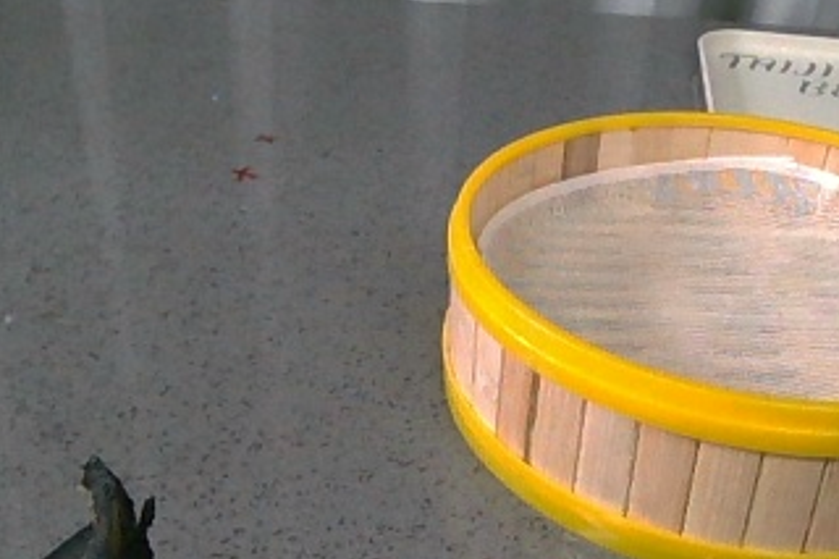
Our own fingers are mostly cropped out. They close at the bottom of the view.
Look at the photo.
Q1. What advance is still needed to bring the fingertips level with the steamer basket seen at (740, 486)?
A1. Estimated 15.5 cm.

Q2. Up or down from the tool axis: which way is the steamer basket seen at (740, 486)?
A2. You'd move down.

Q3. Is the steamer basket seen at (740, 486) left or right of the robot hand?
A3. Right!

